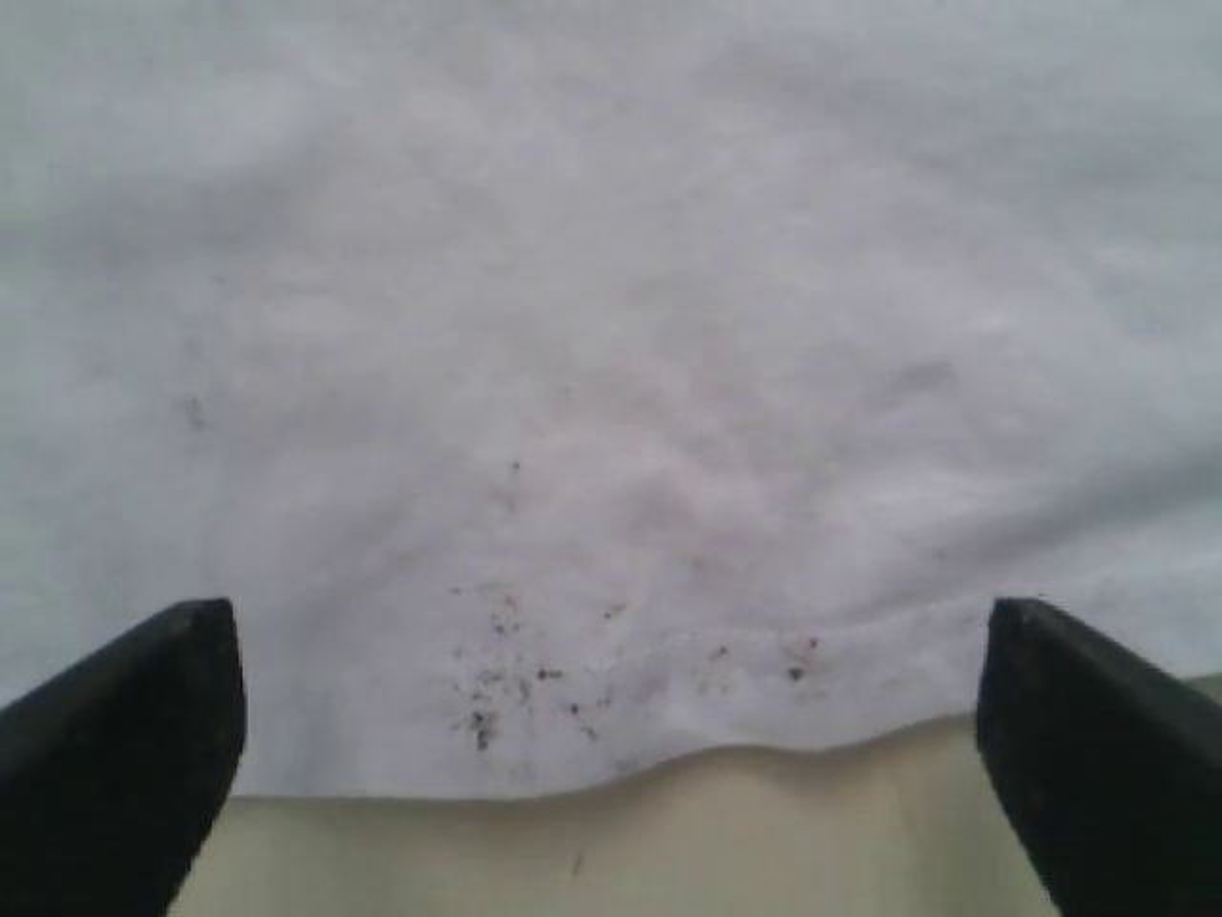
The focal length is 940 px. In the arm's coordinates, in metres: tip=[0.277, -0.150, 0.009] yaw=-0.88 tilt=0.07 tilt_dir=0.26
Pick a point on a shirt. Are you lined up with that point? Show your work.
Shirt: at (611, 478)
Going straight down, the gripper lands at: (614, 583)
Gap right in the picture ≈ 0.000 m
Gap up in the picture ≈ 0.017 m
Picture right, in the arm's axes = (cos(yaw), sin(yaw)) = (cos(-0.88), sin(-0.88)) = (0.637, -0.771)
Picture up, in the arm's axes = (-sin(yaw), cos(yaw)) = (0.771, 0.637)
Move = gap right · picture right + gap up · picture up = 0.000 · (0.637, -0.771) + 0.017 · (0.771, 0.637) = (0.013, 0.011) m
Target = tip + move = (0.277, -0.150) + (0.013, 0.011) = (0.290, -0.139) m
Length of the move = √(0.013² + 0.011²) = 0.017 m
Lined up (within 0.02 m)? 0.017 < 0.02, so yes
